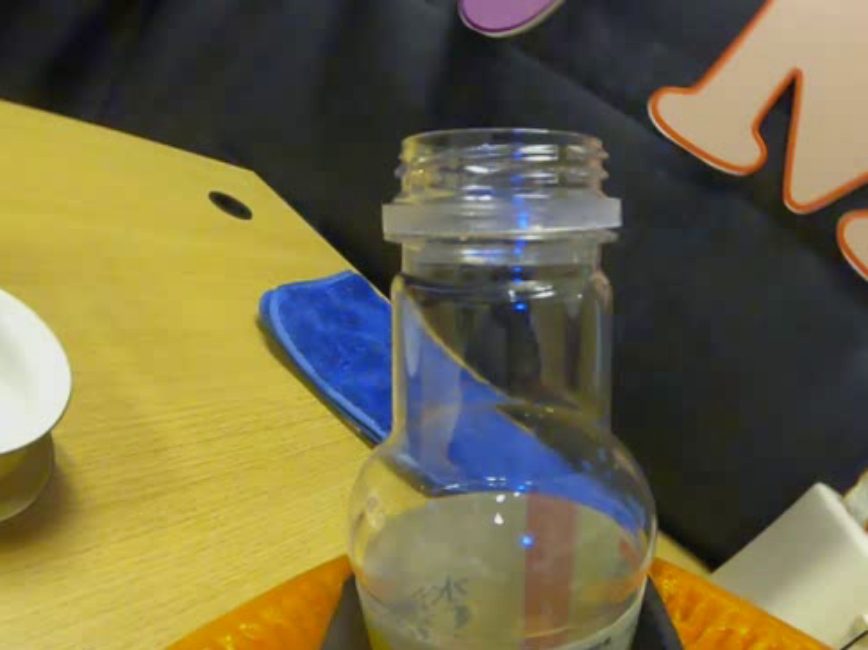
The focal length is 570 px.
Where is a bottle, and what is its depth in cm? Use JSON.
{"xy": [499, 490], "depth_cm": 9.5}
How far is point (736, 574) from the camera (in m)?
0.39
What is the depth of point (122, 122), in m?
0.81
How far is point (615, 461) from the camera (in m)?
0.10
